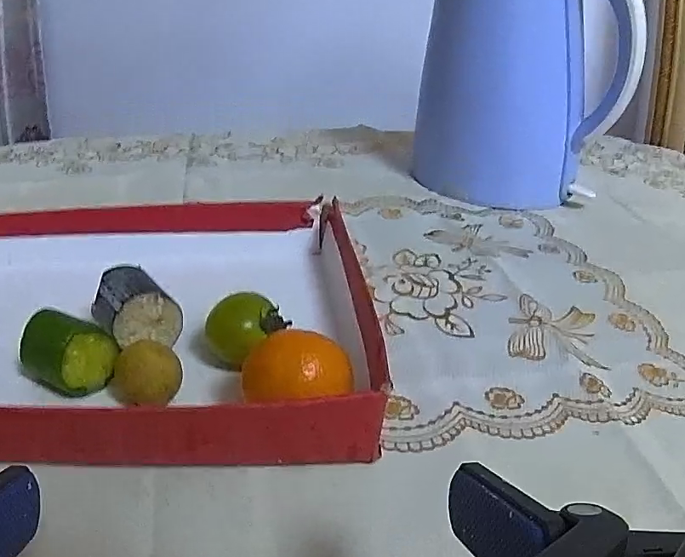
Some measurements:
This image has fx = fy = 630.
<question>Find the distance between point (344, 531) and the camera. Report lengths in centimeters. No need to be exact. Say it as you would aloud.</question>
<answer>twenty-one centimetres</answer>
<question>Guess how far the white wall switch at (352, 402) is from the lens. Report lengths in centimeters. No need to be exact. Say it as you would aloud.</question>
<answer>white wall switch not visible</answer>
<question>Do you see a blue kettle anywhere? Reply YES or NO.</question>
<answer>YES</answer>
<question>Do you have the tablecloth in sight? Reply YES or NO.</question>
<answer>YES</answer>
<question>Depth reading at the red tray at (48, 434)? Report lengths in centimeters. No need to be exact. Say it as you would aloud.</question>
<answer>twenty-one centimetres</answer>
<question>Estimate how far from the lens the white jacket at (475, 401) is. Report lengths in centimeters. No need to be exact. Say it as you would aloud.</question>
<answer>no white jacket visible</answer>
